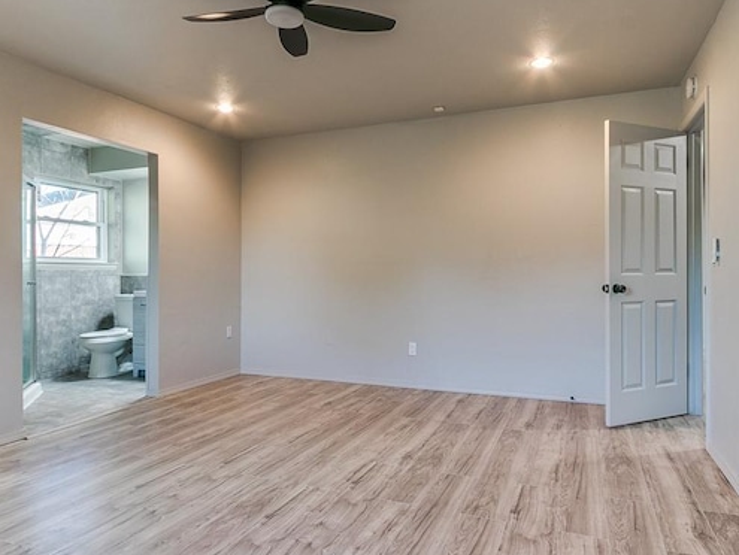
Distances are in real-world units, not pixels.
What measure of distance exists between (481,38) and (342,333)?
2.93 meters

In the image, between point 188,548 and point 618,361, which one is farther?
point 618,361

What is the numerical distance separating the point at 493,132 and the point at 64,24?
3120 mm

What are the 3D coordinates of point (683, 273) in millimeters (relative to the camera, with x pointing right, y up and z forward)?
(2246, 30, 3496)

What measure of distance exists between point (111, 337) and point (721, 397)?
506 centimetres

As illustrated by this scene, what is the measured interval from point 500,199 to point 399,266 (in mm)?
1094

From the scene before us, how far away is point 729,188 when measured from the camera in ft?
7.81

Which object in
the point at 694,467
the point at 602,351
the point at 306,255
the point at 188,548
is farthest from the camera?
the point at 306,255

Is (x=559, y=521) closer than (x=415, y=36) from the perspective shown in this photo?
Yes

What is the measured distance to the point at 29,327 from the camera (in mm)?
4589

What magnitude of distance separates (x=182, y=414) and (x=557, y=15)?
3600 millimetres

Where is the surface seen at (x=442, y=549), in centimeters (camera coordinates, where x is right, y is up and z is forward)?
(28, -104, 193)

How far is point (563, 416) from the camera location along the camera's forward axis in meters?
3.60

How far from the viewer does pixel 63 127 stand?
11.3ft

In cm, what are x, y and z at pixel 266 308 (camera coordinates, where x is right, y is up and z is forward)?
(-106, -31, 517)

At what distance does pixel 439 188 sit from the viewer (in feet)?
14.5

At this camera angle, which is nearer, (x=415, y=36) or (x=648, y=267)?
(x=415, y=36)

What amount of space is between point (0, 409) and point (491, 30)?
373cm

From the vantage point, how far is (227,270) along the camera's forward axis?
5.07 meters

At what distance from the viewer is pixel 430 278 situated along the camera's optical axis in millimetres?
4475

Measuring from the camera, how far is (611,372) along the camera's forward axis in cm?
333

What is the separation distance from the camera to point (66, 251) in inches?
211

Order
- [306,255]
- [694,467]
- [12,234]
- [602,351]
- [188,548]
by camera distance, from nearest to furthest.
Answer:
[188,548]
[694,467]
[12,234]
[602,351]
[306,255]
